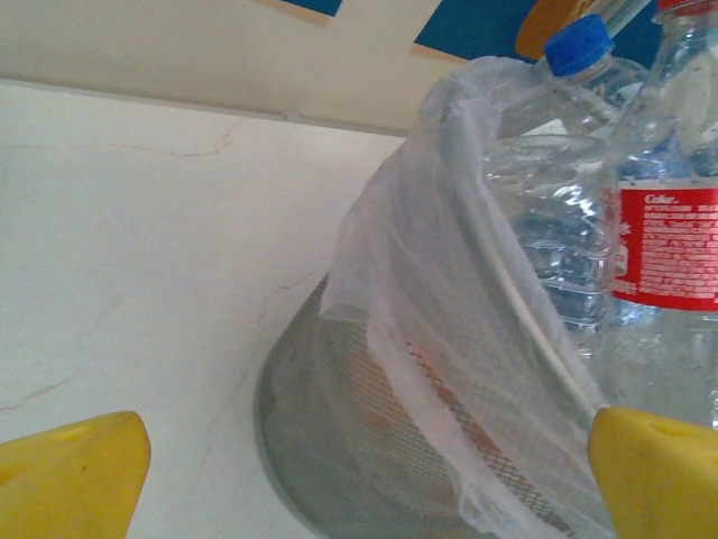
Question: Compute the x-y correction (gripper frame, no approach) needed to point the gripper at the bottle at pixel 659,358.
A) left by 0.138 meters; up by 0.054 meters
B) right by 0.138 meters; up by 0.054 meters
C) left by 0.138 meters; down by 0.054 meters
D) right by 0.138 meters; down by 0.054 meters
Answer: D

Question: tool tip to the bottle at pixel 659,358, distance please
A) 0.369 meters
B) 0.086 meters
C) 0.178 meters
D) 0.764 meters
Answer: C

